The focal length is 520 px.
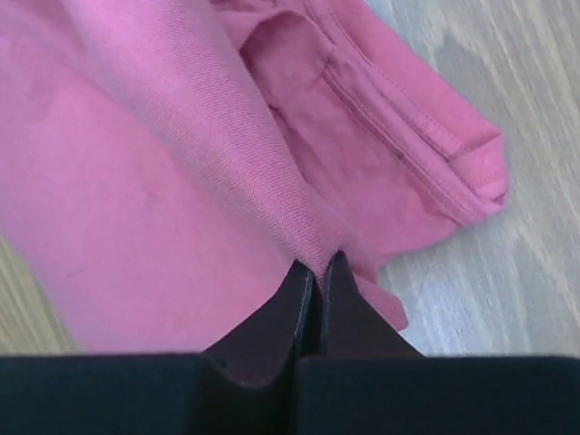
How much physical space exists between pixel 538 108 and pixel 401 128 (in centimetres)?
7.1

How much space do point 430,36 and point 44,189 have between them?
0.670 ft

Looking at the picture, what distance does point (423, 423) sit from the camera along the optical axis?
0.03 meters

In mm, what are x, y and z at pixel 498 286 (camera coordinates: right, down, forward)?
(105, 35, 256)

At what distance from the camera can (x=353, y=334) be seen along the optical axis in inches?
3.45

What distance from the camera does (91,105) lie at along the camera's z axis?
0.26 m

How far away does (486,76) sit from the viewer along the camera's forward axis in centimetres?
24.7

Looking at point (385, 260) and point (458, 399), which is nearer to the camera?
point (458, 399)

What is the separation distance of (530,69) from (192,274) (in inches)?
7.61

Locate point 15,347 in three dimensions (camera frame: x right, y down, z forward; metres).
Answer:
(-0.145, 0.069, 0.295)

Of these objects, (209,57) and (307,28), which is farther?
(307,28)

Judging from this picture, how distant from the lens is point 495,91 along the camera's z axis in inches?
9.73

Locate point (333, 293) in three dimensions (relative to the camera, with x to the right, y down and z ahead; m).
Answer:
(0.009, 0.016, 0.110)

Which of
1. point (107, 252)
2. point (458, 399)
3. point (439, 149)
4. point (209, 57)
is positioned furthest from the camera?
point (107, 252)

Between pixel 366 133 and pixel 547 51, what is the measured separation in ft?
0.32

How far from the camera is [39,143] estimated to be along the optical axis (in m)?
0.27

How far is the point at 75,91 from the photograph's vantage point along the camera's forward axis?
0.26 m

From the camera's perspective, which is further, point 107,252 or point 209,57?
point 107,252

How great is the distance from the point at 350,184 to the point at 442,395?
0.734 ft

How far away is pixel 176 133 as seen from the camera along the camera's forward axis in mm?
139

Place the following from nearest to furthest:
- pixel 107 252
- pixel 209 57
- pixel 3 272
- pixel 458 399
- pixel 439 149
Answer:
1. pixel 458 399
2. pixel 209 57
3. pixel 439 149
4. pixel 107 252
5. pixel 3 272

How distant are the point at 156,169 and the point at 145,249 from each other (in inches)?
1.56

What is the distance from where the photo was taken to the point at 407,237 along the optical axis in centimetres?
25.1
